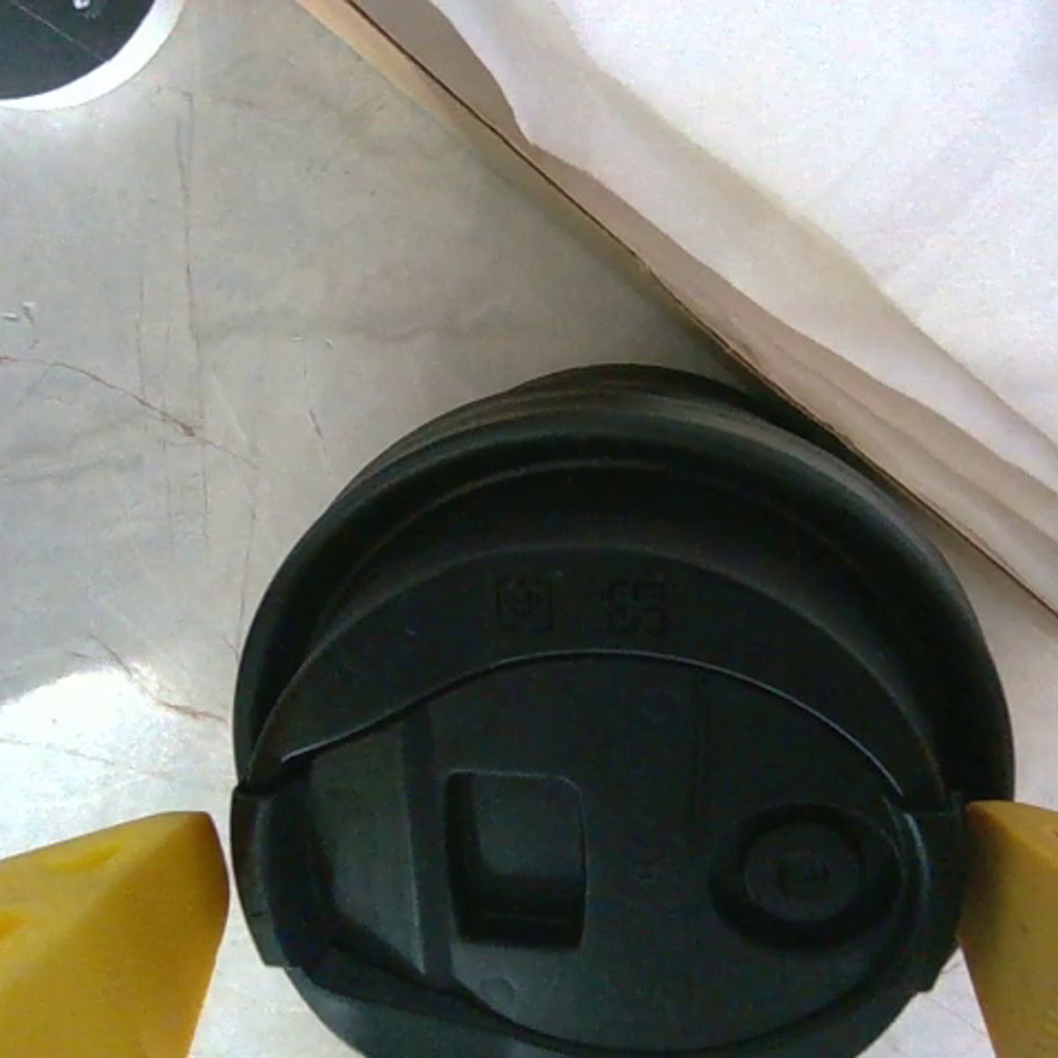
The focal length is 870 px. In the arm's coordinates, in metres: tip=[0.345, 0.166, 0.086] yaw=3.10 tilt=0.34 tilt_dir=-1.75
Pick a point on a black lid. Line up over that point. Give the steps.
Black lid: pixel (618, 710)
Going straight down, the gripper lands at: (585, 858)
Error right in the picture ≈ 0.002 m
Error up in the picture ≈ 0.019 m
Picture right, in the arm's axes = (cos(yaw), sin(yaw)) = (cos(3.10), sin(3.10)) = (-0.999, 0.042)
Picture up, in the arm's axes = (-sin(yaw), cos(yaw)) = (-0.042, -0.999)
Move = error right × picture right + error up × picture up = 0.002 × (-0.999, 0.042) + 0.019 × (-0.042, -0.999) = (-0.003, -0.019) m
New position = tip + move = (0.345, 0.166) + (-0.003, -0.019) = (0.342, 0.147) m
Distance to move = √((-0.003)² + (-0.019)²) = 0.019 m
Already lined up (within 0.02 m)? 0.019 < 0.02, so yes
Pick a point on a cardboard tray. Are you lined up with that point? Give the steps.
Cardboard tray: pixel (605, 219)
Going straight down, the gripper lands at: (585, 858)
Error right in the picture ≈ 0.005 m
Error up in the picture ≈ 0.074 m
Picture right, in the arm's axes = (cos(yaw), sin(yaw)) = (cos(3.10), sin(3.10)) = (-0.999, 0.042)
Picture up, in the arm's axes = (-sin(yaw), cos(yaw)) = (-0.042, -0.999)
Move = error right × picture right + error up × picture up = 0.005 × (-0.999, 0.042) + 0.074 × (-0.042, -0.999) = (-0.008, -0.074) m
New position = tip + move = (0.345, 0.166) + (-0.008, -0.074) = (0.337, 0.092) m
Distance to move = √((-0.008)² + (-0.074)²) = 0.074 m
Lined up (within 0.02 m)? 0.074 ≥ 0.02, so no
